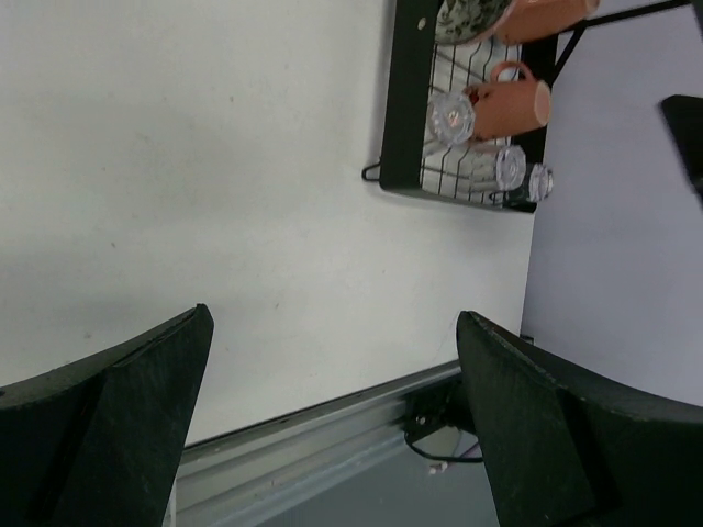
is the spot at <263, 429> more distant from the lens than the spot at <160, 113>
(Y/N)
Answer: Y
Range to the spot at <534, 236>? Report lengths in centimeters. Number only.
Answer: 81.1
From this vantage point, how far off is the spot at <508, 393>? Report lengths in centimeters. Number only.
Answer: 10.1
Relative to the camera, is the spot at <207, 282> farther off than the spot at <89, 365>? (Y/N)
Answer: Y
How far is the spot at <207, 282> from the spot at <534, 236>? Report lengths in centimeters. Number only.
Answer: 66.2
Where along the depth axis is the spot at <286, 448>, counting from the camera? Report lengths in centimeters. Number only.
Answer: 42.4
Now find how far the spot at <263, 429> is from the spot at <286, 448>. Report lengths in centimeters. Number only.
Answer: 4.0
